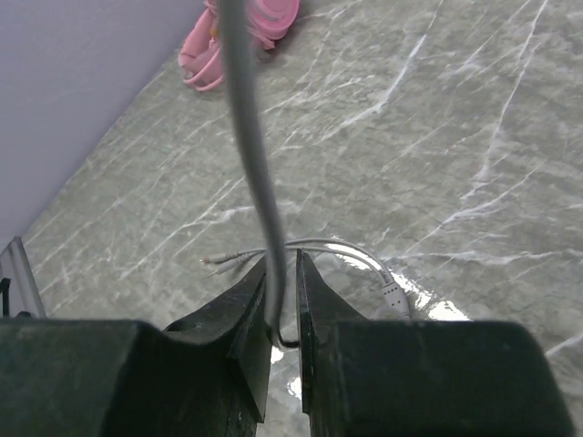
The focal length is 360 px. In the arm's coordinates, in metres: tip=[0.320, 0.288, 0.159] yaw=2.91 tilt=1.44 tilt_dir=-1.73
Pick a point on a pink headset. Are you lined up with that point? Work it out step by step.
Pink headset: pixel (270, 17)
Where the gripper would land if lowered straight down: (390, 334)
Error right in the picture ≈ -0.087 m
Error up in the picture ≈ 0.388 m
Picture right, in the arm's axes = (cos(yaw), sin(yaw)) = (cos(2.91), sin(2.91)) = (-0.973, 0.230)
Picture up, in the arm's axes = (-sin(yaw), cos(yaw)) = (-0.230, -0.973)
Move = error right * picture right + error up * picture up = -0.087 * (-0.973, 0.230) + 0.388 * (-0.230, -0.973) = (-0.005, -0.398) m
New position = tip + move = (0.320, 0.288) + (-0.005, -0.398) = (0.315, -0.110) m
Length of the move = sqrt((-0.005)^2 + (-0.398)^2) = 0.398 m
Lined up (within 0.02 m)? 0.398 >= 0.02, so no
